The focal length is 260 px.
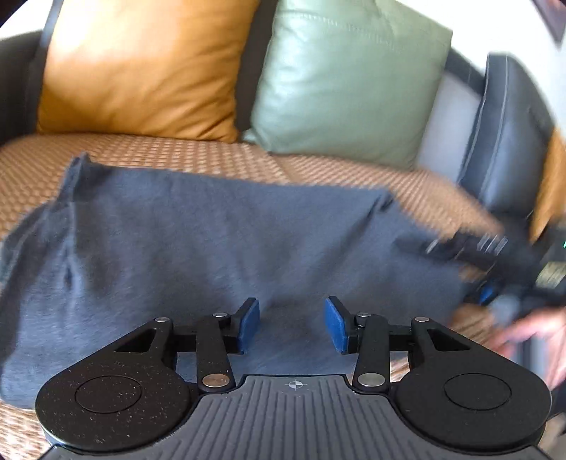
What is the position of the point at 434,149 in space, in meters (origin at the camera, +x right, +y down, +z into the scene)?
(0.429, -0.289, 0.672)

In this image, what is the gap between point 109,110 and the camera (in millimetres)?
333

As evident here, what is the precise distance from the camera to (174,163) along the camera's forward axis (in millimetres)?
332

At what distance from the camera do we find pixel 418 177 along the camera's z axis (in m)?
0.58

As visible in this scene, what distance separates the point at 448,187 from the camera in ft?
2.03

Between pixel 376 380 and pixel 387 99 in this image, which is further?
pixel 387 99

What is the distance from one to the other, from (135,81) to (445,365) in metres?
0.51

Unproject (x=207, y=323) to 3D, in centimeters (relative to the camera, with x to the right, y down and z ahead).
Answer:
(-3.2, 3.0, 9.4)

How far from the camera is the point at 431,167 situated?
69.9cm

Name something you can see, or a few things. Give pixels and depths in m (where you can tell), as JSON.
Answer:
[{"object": "ochre leather cushion", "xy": [141, 67], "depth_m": 0.307}, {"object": "pale green leather cushion", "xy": [347, 81], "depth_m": 0.415}, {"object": "dark grey knitted garment", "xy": [219, 247]}, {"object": "sofa seat", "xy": [169, 155], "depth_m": 0.345}]

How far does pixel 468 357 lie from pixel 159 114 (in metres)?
0.49

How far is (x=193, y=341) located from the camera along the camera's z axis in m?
0.09

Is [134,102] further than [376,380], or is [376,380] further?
[134,102]

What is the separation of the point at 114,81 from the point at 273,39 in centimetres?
29.2

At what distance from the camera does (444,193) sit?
1.871 feet

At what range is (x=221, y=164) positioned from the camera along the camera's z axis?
36.3 cm

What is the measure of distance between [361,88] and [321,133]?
0.12m

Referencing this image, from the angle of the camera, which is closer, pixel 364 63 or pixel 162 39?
pixel 162 39
